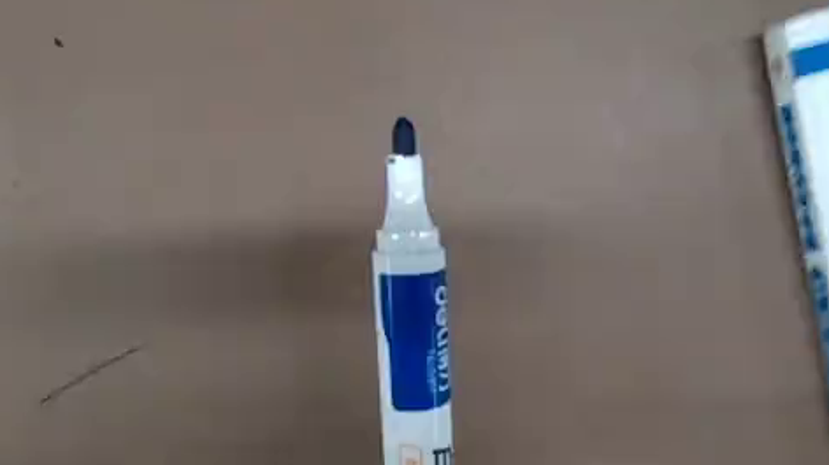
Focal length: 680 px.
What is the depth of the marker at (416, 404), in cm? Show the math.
Real size ≈ 1.3 cm
Edge pixels: (382, 407), (450, 403)
Apparent size = √((450 - 382)² + (407 - 403)²) = 68 px
Distance from the camera = focal length × real size / apparent size = 680 × 1.3 / 68 = 13.0 cm
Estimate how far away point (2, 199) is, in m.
0.230
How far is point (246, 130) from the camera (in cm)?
22.6
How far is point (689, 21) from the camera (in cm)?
22.0
